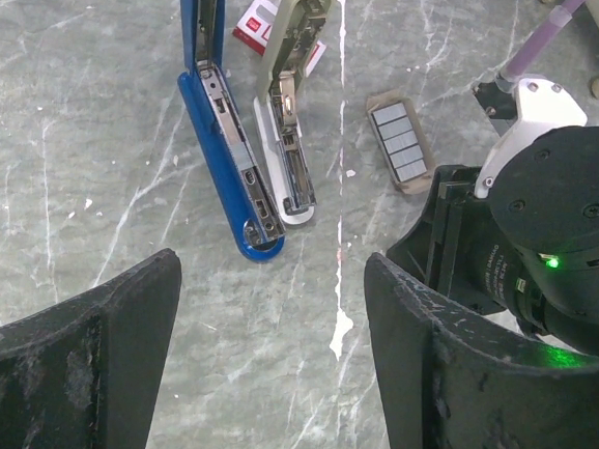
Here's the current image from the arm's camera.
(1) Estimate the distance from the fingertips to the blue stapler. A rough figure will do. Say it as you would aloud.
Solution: Seventeen centimetres
